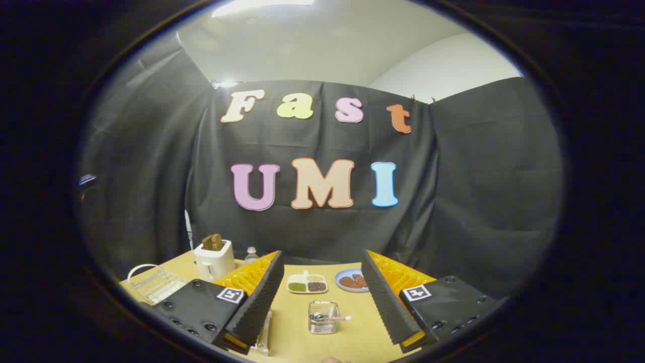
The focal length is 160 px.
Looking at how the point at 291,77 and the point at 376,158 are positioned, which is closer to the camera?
the point at 376,158

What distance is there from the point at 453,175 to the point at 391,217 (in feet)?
1.885

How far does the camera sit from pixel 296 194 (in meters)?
0.978

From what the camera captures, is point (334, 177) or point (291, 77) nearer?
point (334, 177)

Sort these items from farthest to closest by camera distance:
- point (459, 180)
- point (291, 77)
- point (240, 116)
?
1. point (291, 77)
2. point (240, 116)
3. point (459, 180)

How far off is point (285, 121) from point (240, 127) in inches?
13.51

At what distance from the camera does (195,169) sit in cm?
93.5

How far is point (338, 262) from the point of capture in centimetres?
92.9

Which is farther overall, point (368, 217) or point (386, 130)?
point (386, 130)

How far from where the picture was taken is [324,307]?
1.139ft

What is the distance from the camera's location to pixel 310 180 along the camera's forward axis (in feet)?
3.268

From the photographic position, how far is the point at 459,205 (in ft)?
2.677

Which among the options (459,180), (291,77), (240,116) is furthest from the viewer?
(291,77)

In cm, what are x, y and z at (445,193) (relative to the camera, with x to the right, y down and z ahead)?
(85.4, 4.6, 94.7)

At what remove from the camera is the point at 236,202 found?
949mm

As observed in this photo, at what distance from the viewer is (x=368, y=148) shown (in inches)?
42.31

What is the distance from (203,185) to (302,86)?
1156mm

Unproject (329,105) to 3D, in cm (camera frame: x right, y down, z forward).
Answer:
(3.0, -71.0, 108.8)

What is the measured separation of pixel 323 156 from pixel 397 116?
751 mm

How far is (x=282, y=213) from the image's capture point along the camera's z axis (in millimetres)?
961

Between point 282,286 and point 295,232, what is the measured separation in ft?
1.417

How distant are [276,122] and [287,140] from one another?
187mm

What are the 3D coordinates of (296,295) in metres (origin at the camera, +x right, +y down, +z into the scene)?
(-0.111, 0.469, 0.495)
